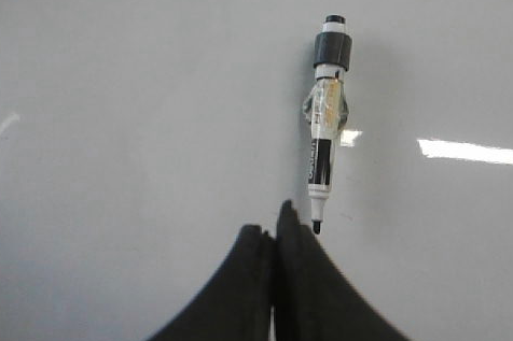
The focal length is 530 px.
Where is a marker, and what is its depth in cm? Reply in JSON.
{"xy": [326, 109], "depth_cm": 33.4}
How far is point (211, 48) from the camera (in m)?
0.366
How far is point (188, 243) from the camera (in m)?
0.355
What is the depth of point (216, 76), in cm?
36.5
